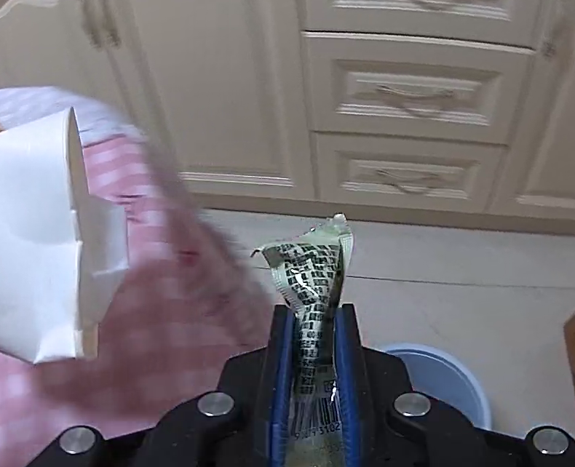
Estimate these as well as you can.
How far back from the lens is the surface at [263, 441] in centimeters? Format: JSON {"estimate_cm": 7.5}
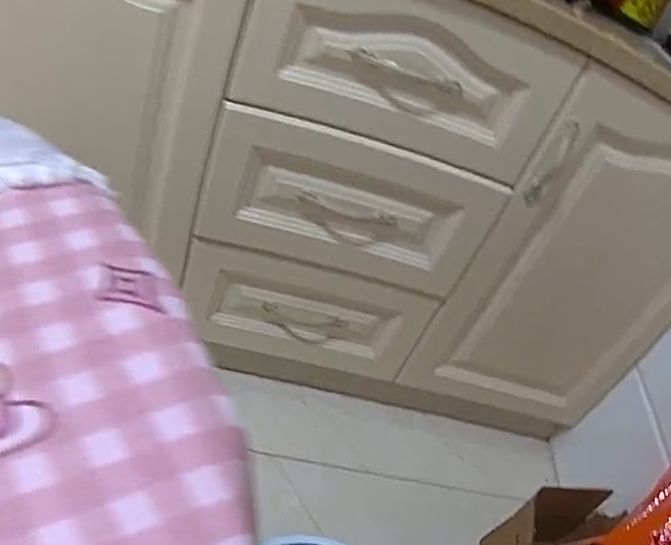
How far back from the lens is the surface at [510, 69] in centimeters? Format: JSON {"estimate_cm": 73.6}
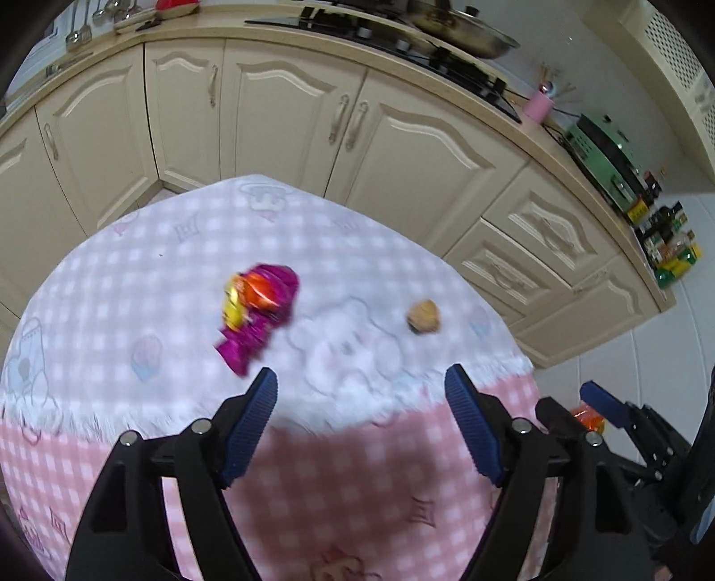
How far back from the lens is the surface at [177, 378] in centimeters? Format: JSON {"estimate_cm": 14.6}
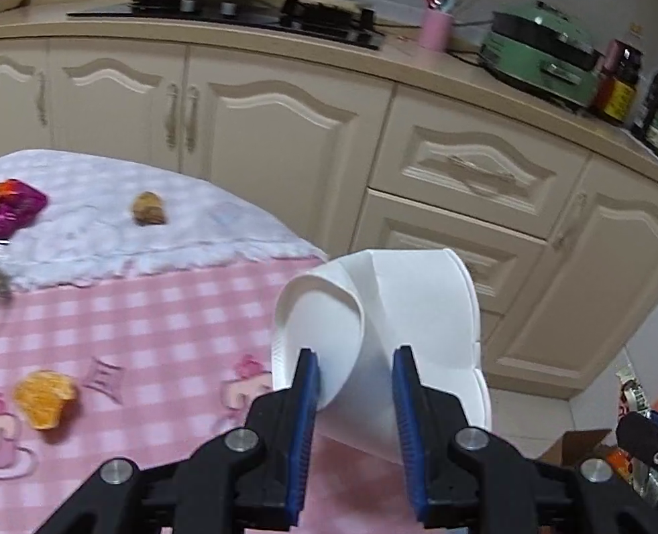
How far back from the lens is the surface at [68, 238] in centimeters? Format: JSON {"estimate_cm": 27.4}
